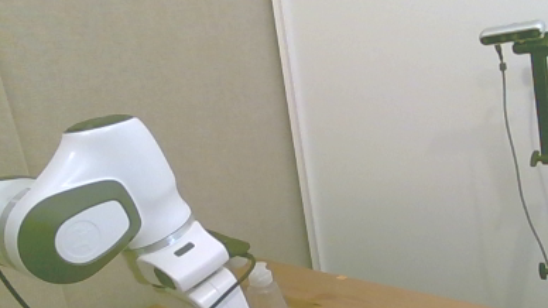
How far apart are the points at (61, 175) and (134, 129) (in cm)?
8.2
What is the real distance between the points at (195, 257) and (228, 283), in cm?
4.2
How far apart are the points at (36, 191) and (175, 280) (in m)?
0.15
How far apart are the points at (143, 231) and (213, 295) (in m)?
0.10
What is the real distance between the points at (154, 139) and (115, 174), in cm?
6.1
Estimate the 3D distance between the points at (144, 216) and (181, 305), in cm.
12.9
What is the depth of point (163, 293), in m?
0.67
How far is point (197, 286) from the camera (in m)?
0.57
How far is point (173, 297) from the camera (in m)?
0.64
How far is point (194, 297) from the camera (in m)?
0.56
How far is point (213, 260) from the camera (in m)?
0.57
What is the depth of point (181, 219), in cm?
59.0
